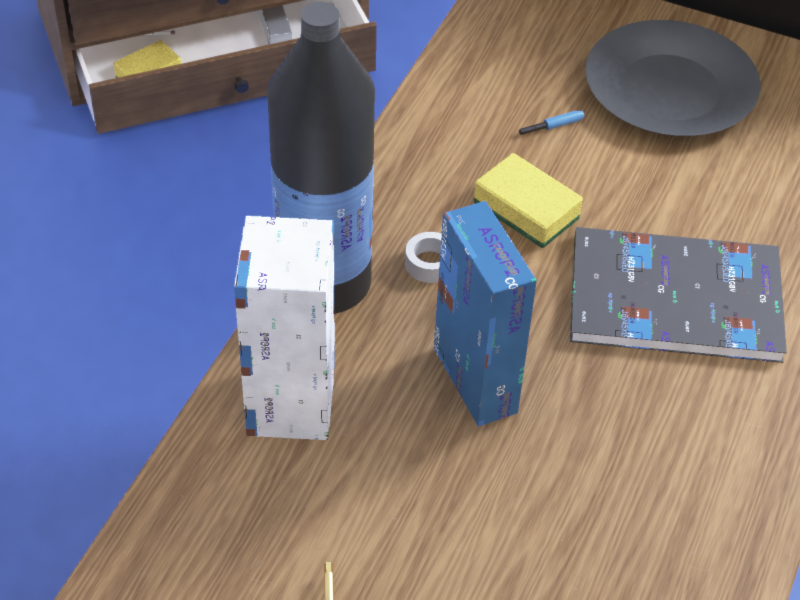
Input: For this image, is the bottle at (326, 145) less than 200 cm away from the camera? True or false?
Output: true
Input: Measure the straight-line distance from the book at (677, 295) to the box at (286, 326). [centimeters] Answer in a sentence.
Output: Measured point to point, the book at (677, 295) and the box at (286, 326) are 40 cm apart.
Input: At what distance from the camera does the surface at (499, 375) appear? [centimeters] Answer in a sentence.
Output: The estimated depth of the surface at (499, 375) from the camera is 129 cm.
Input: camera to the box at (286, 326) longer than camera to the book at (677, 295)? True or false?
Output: false
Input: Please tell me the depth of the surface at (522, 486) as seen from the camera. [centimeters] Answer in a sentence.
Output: In camera coordinates, the surface at (522, 486) has a depth of 130 cm.
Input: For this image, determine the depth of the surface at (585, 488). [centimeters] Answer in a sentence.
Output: Seen from the camera, the surface at (585, 488) lies at a depth of 130 cm.
